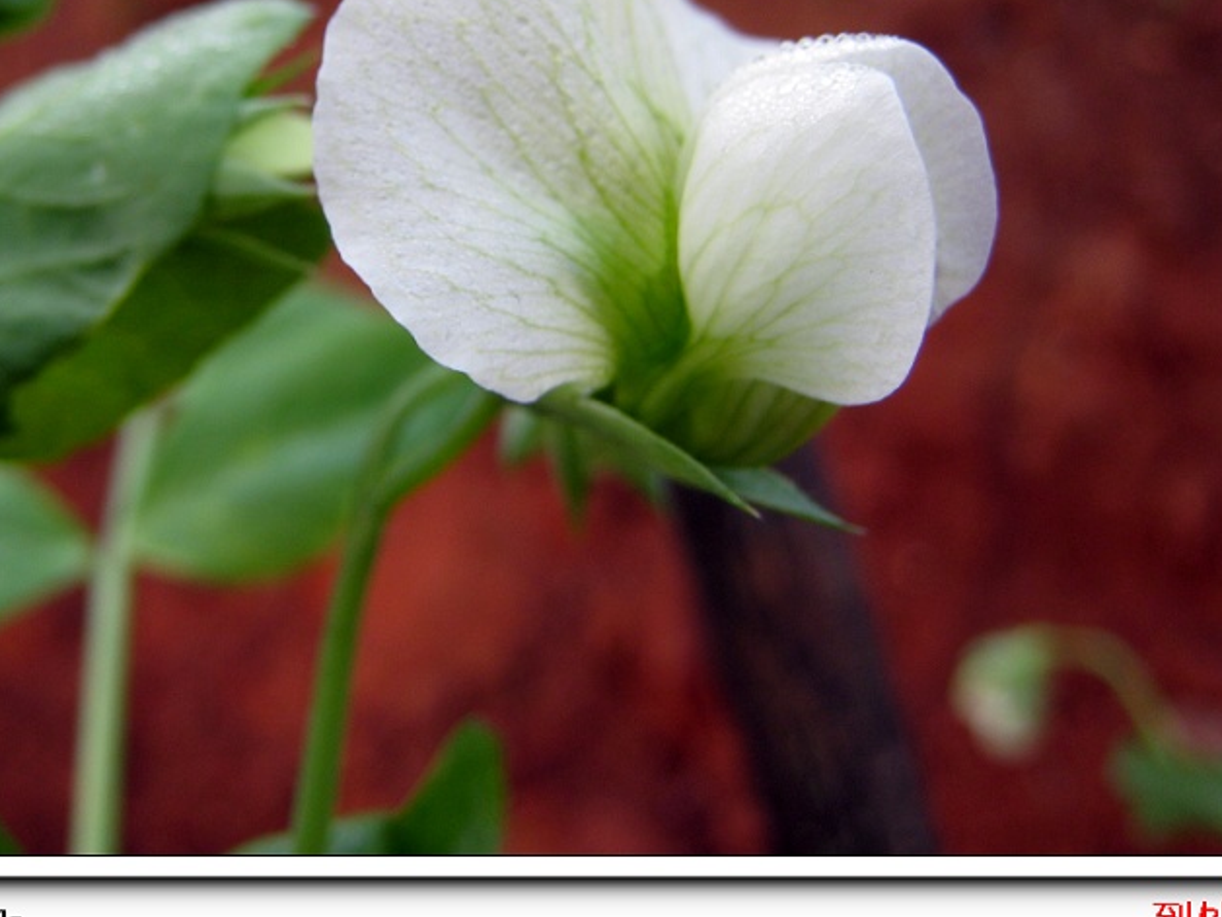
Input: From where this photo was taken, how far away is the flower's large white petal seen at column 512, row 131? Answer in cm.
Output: Estimated at 11.4 centimeters.
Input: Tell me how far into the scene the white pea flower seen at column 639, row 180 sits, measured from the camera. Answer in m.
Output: About 0.118 meters.
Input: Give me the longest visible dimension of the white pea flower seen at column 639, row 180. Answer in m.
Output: Best guess, 0.034 meters.
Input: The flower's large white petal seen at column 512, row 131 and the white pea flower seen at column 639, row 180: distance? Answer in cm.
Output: Around 0.8 centimeters.
